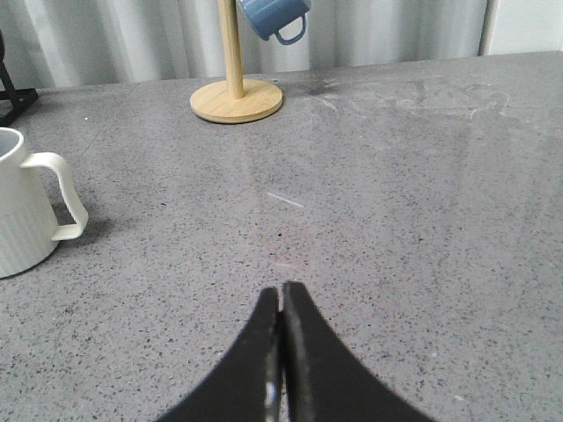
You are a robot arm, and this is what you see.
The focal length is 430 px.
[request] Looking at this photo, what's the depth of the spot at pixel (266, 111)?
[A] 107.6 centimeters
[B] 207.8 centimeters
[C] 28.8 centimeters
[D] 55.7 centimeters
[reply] D
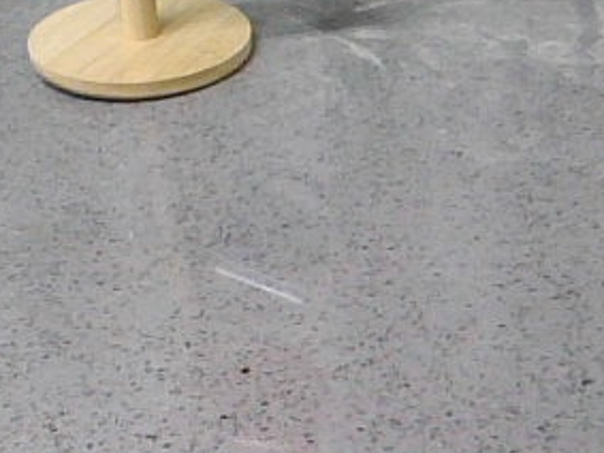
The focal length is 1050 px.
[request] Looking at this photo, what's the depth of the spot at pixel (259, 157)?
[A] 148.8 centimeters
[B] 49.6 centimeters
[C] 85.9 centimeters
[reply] B
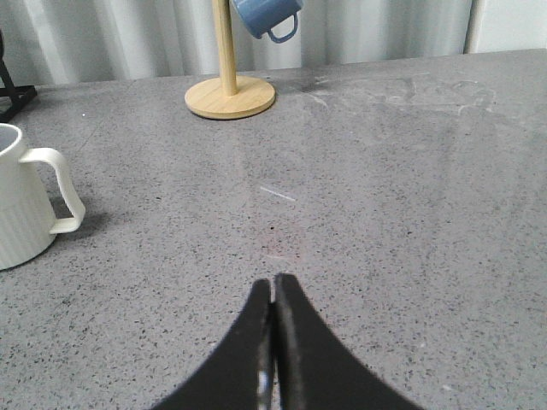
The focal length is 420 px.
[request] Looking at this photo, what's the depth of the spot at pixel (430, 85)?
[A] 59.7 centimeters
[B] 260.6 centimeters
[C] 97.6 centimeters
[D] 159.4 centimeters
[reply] A
